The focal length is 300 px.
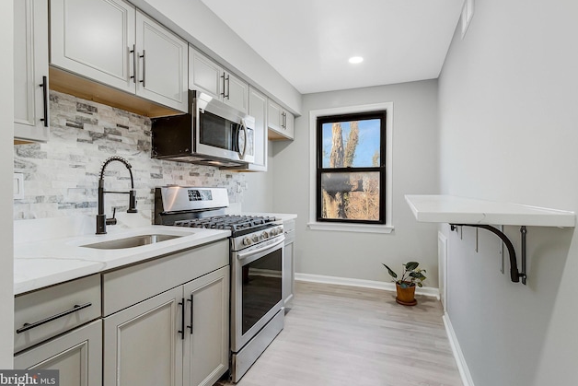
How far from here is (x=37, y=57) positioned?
1172mm

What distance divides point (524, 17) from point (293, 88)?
9.34 feet

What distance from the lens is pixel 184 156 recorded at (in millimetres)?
2029

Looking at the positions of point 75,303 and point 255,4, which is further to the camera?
point 255,4

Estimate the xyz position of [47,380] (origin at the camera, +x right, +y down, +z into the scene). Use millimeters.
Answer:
(-757, 588, 934)

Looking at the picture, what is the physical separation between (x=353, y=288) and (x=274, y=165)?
6.29ft

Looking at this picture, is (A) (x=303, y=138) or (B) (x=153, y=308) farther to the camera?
(A) (x=303, y=138)

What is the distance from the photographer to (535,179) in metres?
1.00

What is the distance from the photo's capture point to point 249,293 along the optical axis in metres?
2.06

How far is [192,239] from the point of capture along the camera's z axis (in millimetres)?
1565

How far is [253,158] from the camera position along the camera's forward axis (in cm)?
277

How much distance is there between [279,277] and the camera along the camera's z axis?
258 cm

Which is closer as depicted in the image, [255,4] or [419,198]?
[419,198]

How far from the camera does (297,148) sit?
402cm

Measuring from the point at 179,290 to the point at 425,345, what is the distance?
1961 millimetres

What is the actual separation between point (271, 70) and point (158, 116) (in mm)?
1460

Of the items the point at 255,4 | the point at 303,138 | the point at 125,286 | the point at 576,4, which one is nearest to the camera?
the point at 576,4

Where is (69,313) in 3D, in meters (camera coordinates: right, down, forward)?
(-0.73, 0.40, 0.99)

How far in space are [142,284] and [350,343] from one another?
1.77m

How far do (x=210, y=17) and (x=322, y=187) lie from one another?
2.44 m

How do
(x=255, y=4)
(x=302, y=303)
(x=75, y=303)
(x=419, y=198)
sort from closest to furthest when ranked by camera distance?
1. (x=75, y=303)
2. (x=419, y=198)
3. (x=255, y=4)
4. (x=302, y=303)

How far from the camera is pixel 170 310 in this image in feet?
4.76

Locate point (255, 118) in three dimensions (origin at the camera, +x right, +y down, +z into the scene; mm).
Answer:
(-326, -725, 2900)
